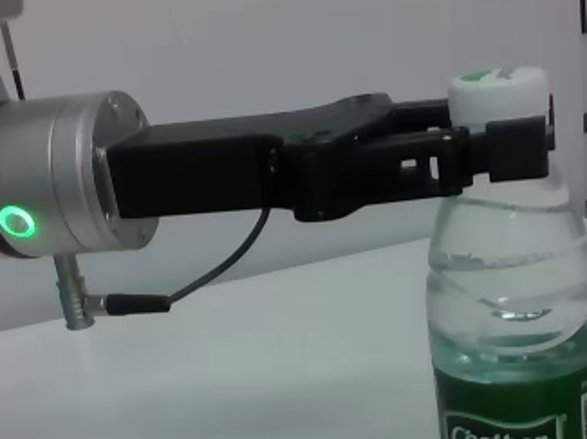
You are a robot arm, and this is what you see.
What's the overall length of the white cap (cm)?
Answer: approximately 3.0cm
Give me the depth of the white cap. Use cm.
Answer: approximately 33.8cm
